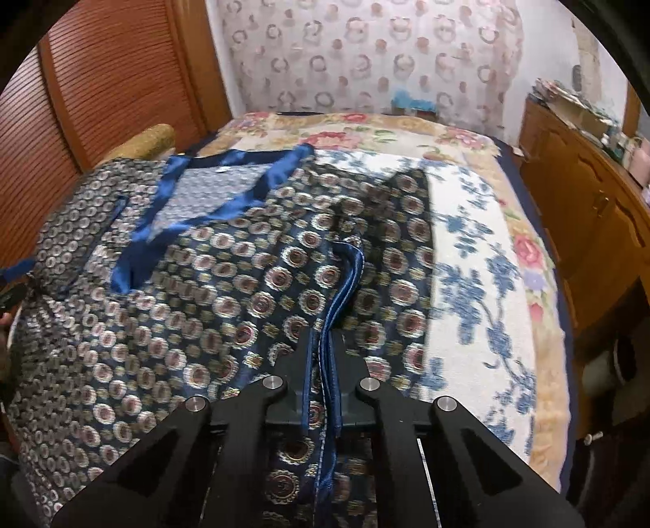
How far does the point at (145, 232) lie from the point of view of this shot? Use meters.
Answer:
Approximately 0.228 m
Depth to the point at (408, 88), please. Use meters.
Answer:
Approximately 1.330 m
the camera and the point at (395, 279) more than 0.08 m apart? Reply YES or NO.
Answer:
YES
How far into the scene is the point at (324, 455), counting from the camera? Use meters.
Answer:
Approximately 0.086 m
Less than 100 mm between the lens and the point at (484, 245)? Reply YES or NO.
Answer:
NO
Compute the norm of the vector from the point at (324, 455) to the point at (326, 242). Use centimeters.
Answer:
Approximately 12.1 cm
